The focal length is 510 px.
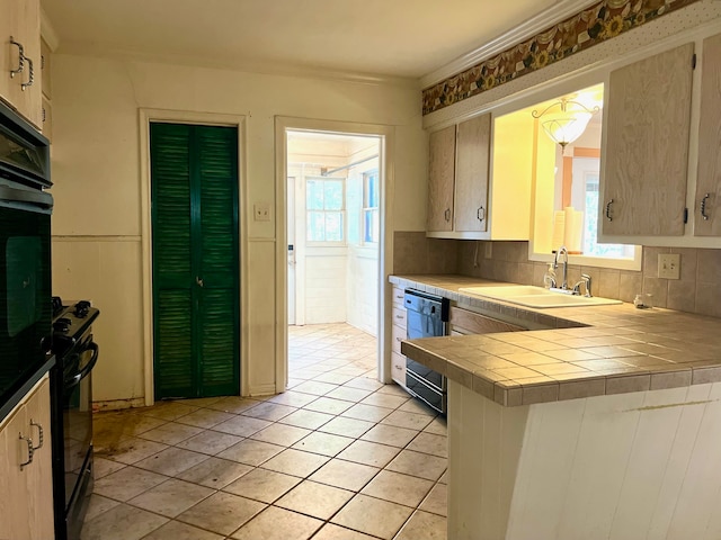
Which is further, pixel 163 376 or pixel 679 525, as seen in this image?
pixel 163 376

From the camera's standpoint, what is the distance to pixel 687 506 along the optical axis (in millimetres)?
1585

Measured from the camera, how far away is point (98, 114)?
3.37 meters

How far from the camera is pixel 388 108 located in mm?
4000

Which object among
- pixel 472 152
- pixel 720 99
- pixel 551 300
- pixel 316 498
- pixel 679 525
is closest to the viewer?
pixel 679 525

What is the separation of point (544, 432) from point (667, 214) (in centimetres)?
128

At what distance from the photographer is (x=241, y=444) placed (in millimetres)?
2943

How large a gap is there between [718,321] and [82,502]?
2688 mm

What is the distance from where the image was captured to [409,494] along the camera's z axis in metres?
2.41

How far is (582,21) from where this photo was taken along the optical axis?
2.56 meters

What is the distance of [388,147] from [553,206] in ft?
4.34

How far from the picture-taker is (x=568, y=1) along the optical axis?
8.46ft

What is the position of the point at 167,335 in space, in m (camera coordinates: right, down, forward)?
(-1.38, 0.47, 3.66)

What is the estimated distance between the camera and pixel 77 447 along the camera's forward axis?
199 centimetres

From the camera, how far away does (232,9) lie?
2.76 metres

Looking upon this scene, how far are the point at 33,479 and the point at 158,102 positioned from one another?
274 centimetres

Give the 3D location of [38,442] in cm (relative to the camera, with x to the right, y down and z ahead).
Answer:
(-88, 47, 141)

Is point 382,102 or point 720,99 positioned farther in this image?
point 382,102

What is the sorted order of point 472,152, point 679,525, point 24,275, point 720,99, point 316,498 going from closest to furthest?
point 24,275
point 679,525
point 720,99
point 316,498
point 472,152

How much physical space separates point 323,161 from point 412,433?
14.3ft

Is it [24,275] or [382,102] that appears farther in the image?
[382,102]

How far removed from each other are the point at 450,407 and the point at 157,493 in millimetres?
1612

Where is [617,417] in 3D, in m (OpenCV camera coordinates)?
(0.71, 0.41, 1.42)
